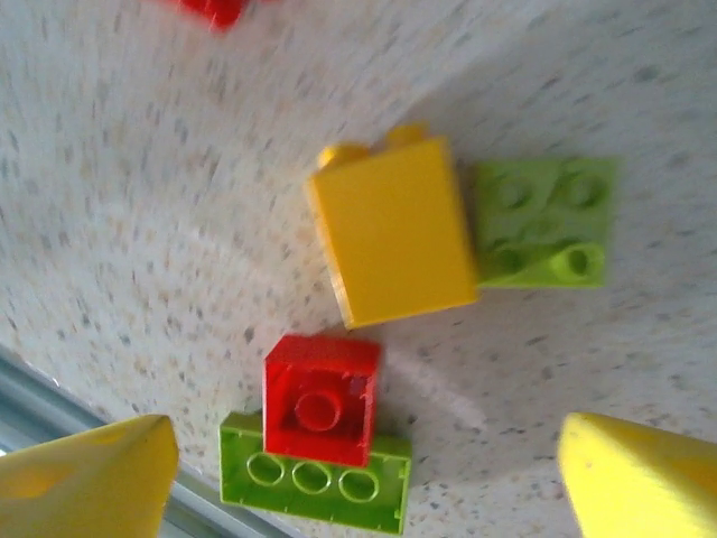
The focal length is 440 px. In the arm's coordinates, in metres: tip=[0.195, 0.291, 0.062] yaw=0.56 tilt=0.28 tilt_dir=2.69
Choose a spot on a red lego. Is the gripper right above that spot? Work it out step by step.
Red lego: pixel (319, 378)
Going straight down, the gripper lands at: (383, 369)
Offset right in the image ≈ -0.019 m
Offset up in the image ≈ -0.004 m
Image right, in the arm's axes = (cos(yaw), sin(yaw)) = (cos(0.56), sin(0.56)) = (0.847, 0.531)
Image up, in the arm's axes = (-sin(yaw), cos(yaw)) = (-0.531, 0.847)
Move = offset right * image right + offset up * image up = -0.019 * (0.847, 0.531) + (-0.004) * (-0.531, 0.847) = (-0.014, -0.013) m
Target = tip + move = (0.195, 0.291) + (-0.014, -0.013) = (0.181, 0.278) m
Length of the move = sqrt((-0.014)^2 + (-0.013)^2) = 0.019 m
Lined up (within 0.02 m)? 0.019 < 0.02, so yes
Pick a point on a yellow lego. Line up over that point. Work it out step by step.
Yellow lego: pixel (387, 206)
Going straight down, the gripper lands at: (383, 369)
Offset right in the image ≈ 0.002 m
Offset up in the image ≈ 0.047 m
Image right, in the arm's axes = (cos(yaw), sin(yaw)) = (cos(0.56), sin(0.56)) = (0.847, 0.531)
Image up, in the arm's axes = (-sin(yaw), cos(yaw)) = (-0.531, 0.847)
Move = offset right * image right + offset up * image up = 0.002 * (0.847, 0.531) + 0.047 * (-0.531, 0.847) = (-0.023, 0.041) m
Target = tip + move = (0.195, 0.291) + (-0.023, 0.041) = (0.172, 0.332) m
Length of the move = sqrt((-0.023)^2 + 0.041^2) = 0.047 m
Already lined up (within 0.02 m)? 0.047 >= 0.02, so no
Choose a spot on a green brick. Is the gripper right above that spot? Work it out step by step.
Green brick: pixel (364, 498)
Going straight down, the gripper lands at: (383, 369)
Offset right in the image ≈ -0.007 m
Offset up in the image ≈ -0.050 m
Image right, in the arm's axes = (cos(yaw), sin(yaw)) = (cos(0.56), sin(0.56)) = (0.847, 0.531)
Image up, in the arm's axes = (-sin(yaw), cos(yaw)) = (-0.531, 0.847)
Move = offset right * image right + offset up * image up = -0.007 * (0.847, 0.531) + (-0.050) * (-0.531, 0.847) = (0.021, -0.046) m
Target = tip + move = (0.195, 0.291) + (0.021, -0.046) = (0.216, 0.245) m
Length of the move = sqrt(0.021^2 + (-0.046)^2) = 0.051 m
Lined up (within 0.02 m)? 0.051 >= 0.02, so no
